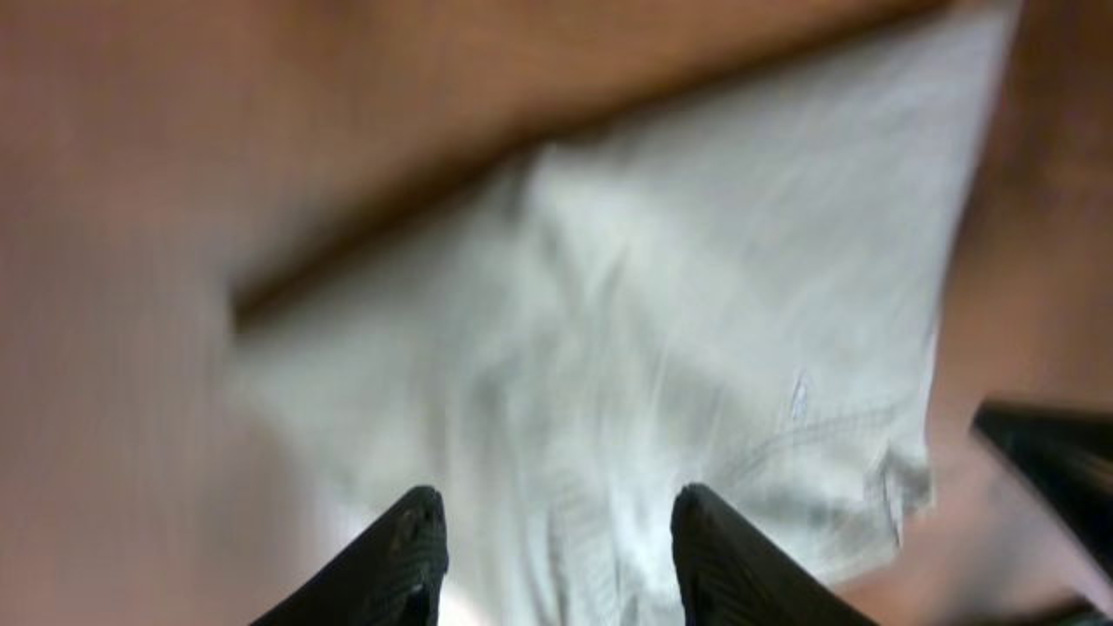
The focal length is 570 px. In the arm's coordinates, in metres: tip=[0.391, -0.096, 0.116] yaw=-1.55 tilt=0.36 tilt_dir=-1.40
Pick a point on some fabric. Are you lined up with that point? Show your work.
Fabric: pixel (647, 329)
Going straight down, the gripper lands at: (437, 277)
Error right in the picture ≈ 0.087 m
Error up in the picture ≈ -0.034 m
Picture right, in the arm's axes = (cos(yaw), sin(yaw)) = (cos(-1.55), sin(-1.55)) = (0.021, -1.000)
Picture up, in the arm's axes = (-sin(yaw), cos(yaw)) = (1.000, 0.021)
Move = error right · picture right + error up · picture up = 0.087 · (0.021, -1.000) + (-0.034) · (1.000, 0.021) = (-0.032, -0.088) m
Target = tip + move = (0.391, -0.096) + (-0.032, -0.088) = (0.359, -0.184) m
Length of the move = √((-0.032)² + (-0.088)²) = 0.094 m
Lined up (within 0.02 m)? 0.094 ≥ 0.02, so no
